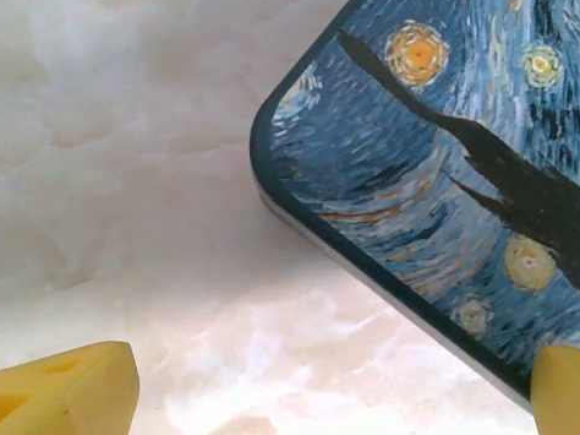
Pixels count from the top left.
if the hand moves 1.3 centimeters straight ahead, does it still fall short of the box @ (534,141)
yes

How much higher or lower than the tool line is the box @ (534,141), as seen by the wrist camera in centimetres? Use signs: + is up.
4

gripper to the box @ (534,141): go left or go right?
right

